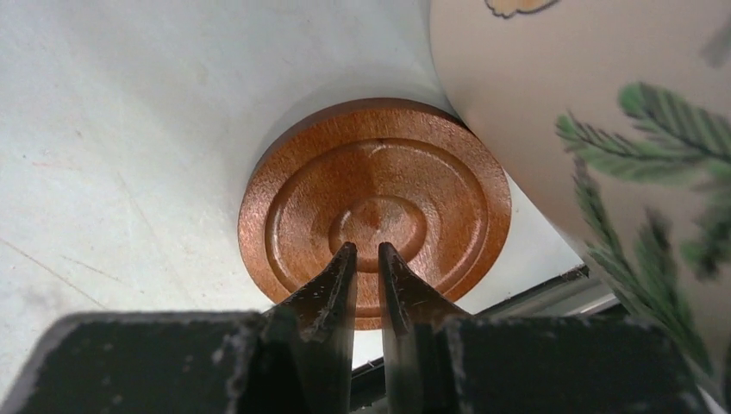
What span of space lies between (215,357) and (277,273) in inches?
4.88

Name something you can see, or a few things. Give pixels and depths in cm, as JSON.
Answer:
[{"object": "desk", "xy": [130, 129], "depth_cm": 12.5}]

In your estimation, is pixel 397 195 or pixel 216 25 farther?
pixel 397 195

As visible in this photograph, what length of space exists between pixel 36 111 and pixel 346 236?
0.112 meters

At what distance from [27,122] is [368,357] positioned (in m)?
0.183

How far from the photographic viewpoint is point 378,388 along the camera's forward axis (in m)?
0.228

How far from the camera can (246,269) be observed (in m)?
0.164

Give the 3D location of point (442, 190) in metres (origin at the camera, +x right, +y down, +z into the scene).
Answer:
(0.028, -0.007, 0.142)

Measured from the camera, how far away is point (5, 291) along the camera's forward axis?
0.155 m

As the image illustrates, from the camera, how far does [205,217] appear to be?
14.7 cm

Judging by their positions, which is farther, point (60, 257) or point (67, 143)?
point (60, 257)

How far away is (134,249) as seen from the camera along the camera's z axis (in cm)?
15.1

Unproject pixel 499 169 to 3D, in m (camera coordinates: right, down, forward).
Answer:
(0.049, -0.014, 0.139)

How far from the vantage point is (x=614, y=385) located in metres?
0.030

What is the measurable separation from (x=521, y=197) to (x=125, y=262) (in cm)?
17.1

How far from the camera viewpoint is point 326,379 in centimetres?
6.2

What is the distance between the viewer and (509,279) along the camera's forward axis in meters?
0.190

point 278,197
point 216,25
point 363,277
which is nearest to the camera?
point 216,25
